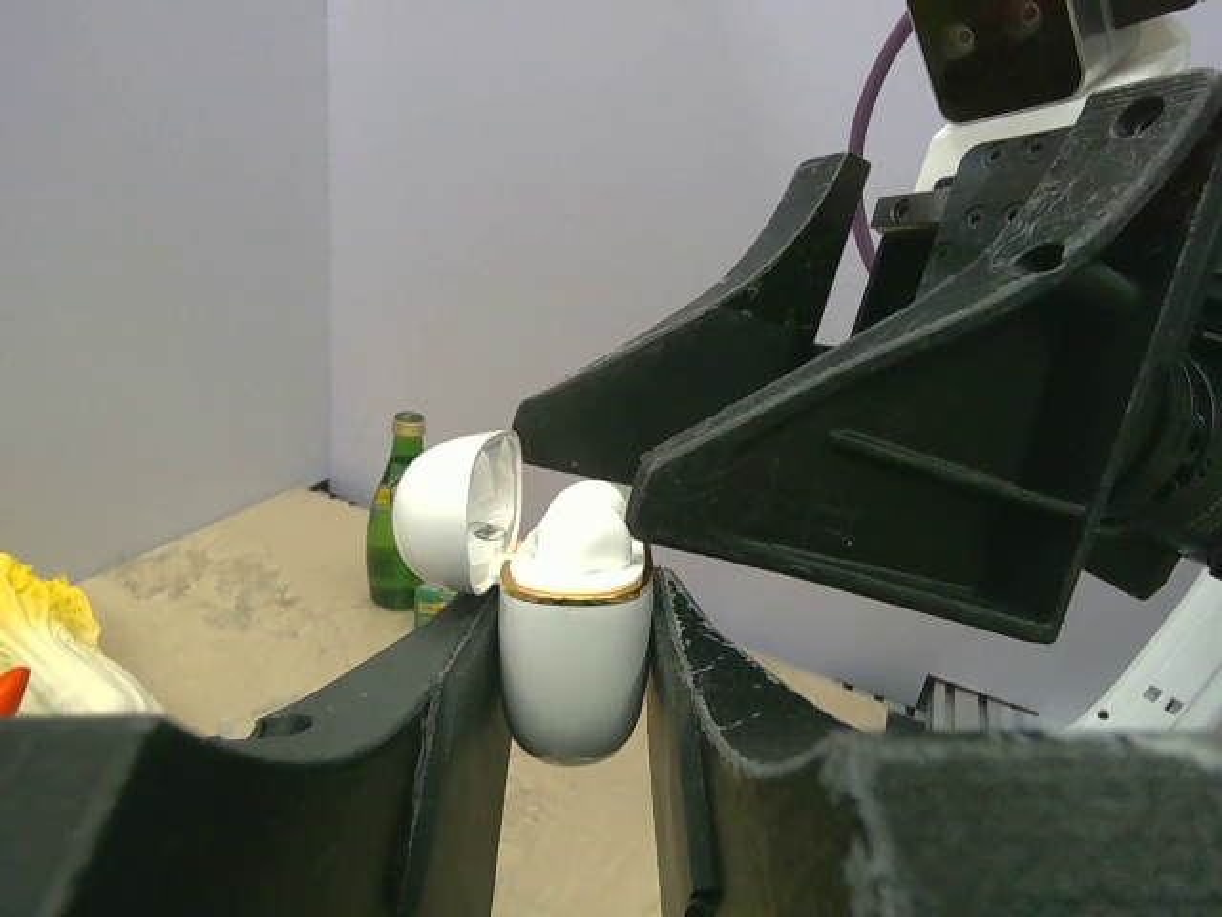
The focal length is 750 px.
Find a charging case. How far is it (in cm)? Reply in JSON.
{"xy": [575, 581], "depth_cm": 10.3}
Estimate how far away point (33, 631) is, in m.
0.484
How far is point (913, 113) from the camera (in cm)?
57.1
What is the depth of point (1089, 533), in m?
0.127
